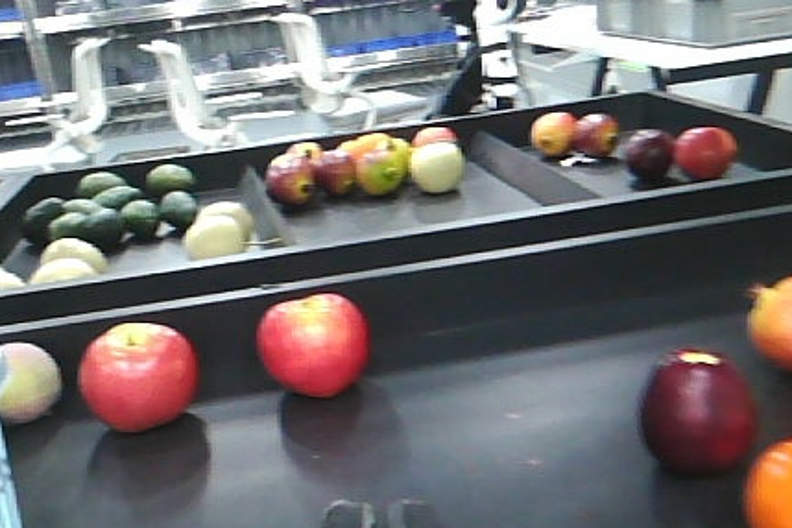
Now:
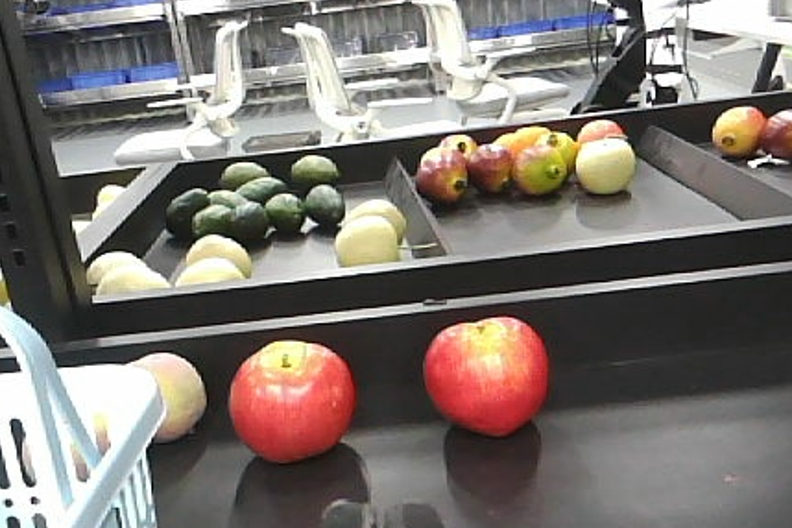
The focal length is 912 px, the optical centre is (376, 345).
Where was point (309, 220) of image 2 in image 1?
[165, 224]
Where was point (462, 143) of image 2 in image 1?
[309, 149]
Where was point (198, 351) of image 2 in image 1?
[51, 339]
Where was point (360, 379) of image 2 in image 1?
[206, 357]
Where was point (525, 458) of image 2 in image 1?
[348, 413]
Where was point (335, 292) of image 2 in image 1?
[180, 283]
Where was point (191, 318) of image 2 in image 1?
[44, 311]
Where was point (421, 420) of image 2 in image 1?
[261, 389]
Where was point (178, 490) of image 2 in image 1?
[36, 461]
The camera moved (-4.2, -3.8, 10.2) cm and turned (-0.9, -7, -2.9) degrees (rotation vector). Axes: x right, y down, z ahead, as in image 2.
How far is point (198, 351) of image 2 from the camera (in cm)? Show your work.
In image 1: (51, 339)
Lens distortion: small
With the camera's turn undone = (51, 339) rotated by (0.9, 7, 2.9) degrees = (173, 312)
Disparity in y = 312 - 351 = -39 px
Pixels from centre = 312 - 345 = -33 px
Depth = (focal length * move down - pixels from centre * move ahead) / disparity = (912 * (-3.8) - (-33) * 10.2) / (-39) = (-3465.6 - (-336.6)) / (-39) = -3129 / (-39) = 80.2 cm
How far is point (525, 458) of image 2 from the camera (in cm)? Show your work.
In image 1: (348, 413)
Lens distortion: small
With the camera's turn undone = (348, 413) rotated by (0.9, 7, 2.9) degrees = (457, 400)
Disparity in x = 457 - 525 = -68 px
Pixels from centre = 457 - 376 = 81 px
Depth = (focal length * move right - pixels from centre * move ahead) / disparity = (912 * (-4.2) - 81 * 10.2) / (-68) = (-3830.4 - 826.2) / (-68) = -4656.6 / (-68) = 68.5 cm
